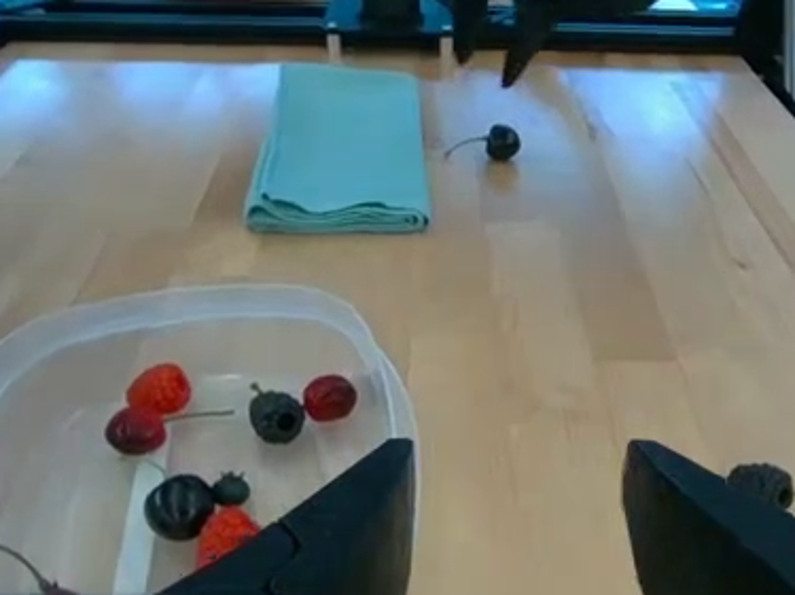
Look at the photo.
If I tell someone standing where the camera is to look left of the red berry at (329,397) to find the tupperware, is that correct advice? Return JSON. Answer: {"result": "yes"}
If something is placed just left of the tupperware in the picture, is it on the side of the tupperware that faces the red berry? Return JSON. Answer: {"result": "no"}
